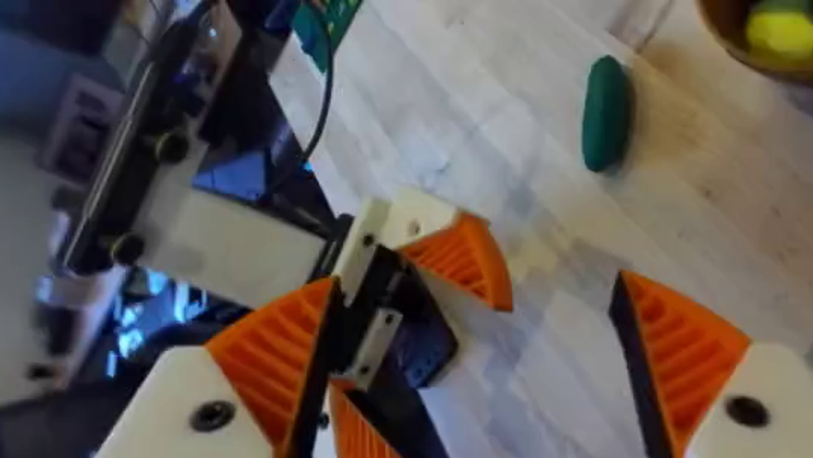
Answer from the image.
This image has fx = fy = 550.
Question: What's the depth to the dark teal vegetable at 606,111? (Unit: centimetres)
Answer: Approximately 40.9 centimetres.

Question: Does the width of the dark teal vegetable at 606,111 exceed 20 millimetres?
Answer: yes

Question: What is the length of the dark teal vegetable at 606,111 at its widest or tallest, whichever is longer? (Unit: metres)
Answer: It's 0.087 metres long.

